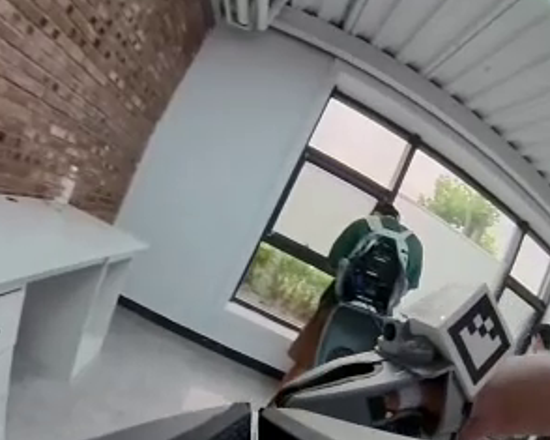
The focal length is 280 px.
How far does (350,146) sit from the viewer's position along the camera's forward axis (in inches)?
107.63

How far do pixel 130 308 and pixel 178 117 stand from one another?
1.68 m

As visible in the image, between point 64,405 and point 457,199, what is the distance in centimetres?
359.0

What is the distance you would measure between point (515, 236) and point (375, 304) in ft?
9.14

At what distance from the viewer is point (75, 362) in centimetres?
110.4

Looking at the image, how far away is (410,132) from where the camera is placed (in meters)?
2.75

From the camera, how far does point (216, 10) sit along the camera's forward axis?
2214 mm

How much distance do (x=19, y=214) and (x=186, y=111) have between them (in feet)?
5.52

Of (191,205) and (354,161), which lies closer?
(191,205)

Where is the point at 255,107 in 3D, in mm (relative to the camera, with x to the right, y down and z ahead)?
(-153, -937, 2327)

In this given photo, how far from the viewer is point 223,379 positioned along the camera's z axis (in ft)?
6.06

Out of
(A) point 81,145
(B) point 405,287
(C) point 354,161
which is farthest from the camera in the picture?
(C) point 354,161

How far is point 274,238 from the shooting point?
8.586 feet

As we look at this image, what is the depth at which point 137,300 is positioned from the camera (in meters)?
2.18

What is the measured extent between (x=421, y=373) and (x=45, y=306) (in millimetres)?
1540

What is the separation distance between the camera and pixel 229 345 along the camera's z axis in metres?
2.23

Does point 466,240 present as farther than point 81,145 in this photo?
Yes

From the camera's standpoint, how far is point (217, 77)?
2.31 meters

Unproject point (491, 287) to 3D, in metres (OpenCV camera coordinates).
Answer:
(2.470, 0.672, 2.761)

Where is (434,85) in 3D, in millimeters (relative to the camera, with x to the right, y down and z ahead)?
(1442, -1254, 2364)

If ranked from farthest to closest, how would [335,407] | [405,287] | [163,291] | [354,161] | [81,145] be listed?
[354,161] → [163,291] → [81,145] → [405,287] → [335,407]

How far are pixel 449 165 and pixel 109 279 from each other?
10.485 ft
